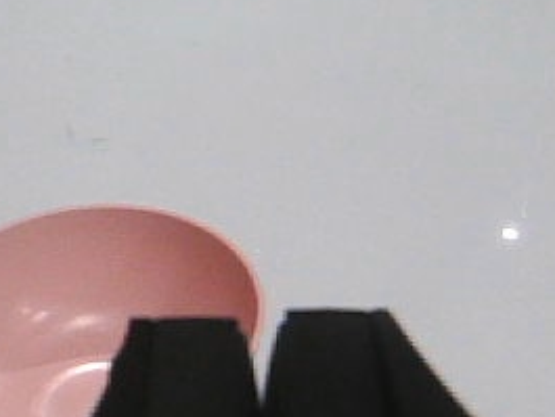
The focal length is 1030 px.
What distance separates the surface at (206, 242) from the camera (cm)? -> roughly 44.0 centimeters
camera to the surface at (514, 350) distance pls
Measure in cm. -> roughly 46.9 centimeters
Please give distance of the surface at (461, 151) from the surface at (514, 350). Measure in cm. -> roughly 16.1 centimeters
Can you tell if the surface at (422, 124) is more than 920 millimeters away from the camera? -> no
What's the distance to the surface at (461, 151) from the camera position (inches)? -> roughly 23.6 inches
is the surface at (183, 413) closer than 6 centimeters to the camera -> no
